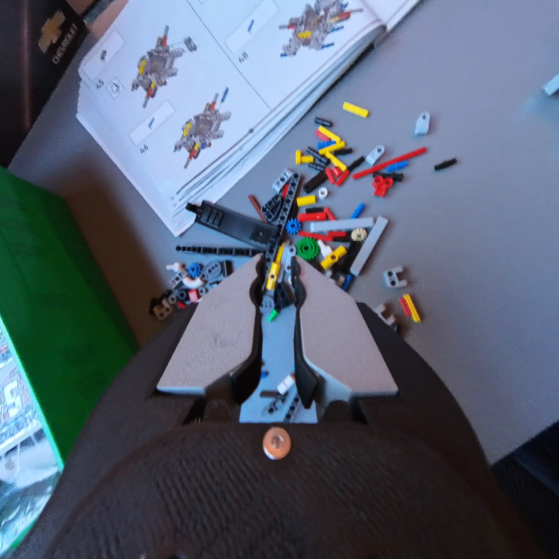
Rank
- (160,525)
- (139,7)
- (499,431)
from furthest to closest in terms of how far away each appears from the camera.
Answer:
(139,7)
(499,431)
(160,525)

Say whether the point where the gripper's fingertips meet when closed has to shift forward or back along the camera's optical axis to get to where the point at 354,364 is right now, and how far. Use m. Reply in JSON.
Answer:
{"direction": "back", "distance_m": 0.082}

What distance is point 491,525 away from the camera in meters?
0.041

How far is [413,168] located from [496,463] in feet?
0.848

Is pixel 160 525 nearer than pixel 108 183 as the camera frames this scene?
Yes

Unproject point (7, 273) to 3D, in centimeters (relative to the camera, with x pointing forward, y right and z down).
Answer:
(15.8, -18.3, -0.4)

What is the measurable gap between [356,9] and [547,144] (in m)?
0.194

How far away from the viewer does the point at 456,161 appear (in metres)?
0.196

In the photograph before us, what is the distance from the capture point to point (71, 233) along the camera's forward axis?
23.8 cm

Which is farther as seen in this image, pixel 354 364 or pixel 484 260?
pixel 484 260

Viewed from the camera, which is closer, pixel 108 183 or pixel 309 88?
pixel 309 88

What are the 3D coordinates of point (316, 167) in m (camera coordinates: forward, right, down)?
(0.213, 0.034, -0.101)

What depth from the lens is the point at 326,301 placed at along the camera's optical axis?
96 mm

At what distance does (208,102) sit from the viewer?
23.1 centimetres

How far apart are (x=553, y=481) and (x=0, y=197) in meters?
0.543

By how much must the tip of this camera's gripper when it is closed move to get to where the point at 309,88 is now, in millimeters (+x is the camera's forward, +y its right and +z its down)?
(55, 27, -154)

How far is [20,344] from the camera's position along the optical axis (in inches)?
5.54

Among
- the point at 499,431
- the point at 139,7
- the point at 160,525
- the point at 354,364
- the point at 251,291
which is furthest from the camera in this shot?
the point at 139,7

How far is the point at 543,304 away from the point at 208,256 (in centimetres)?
28.3

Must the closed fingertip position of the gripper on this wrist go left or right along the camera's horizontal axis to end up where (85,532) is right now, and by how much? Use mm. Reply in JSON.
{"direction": "left", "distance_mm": 32}

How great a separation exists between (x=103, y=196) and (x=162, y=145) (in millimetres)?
85

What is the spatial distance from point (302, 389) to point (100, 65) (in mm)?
372

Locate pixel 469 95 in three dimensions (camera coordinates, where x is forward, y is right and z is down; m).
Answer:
(0.199, 0.162, -0.157)

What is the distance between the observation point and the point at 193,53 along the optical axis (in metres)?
0.233

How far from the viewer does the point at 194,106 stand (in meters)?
0.234

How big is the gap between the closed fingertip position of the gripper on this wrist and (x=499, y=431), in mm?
221

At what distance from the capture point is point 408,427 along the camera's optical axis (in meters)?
0.056
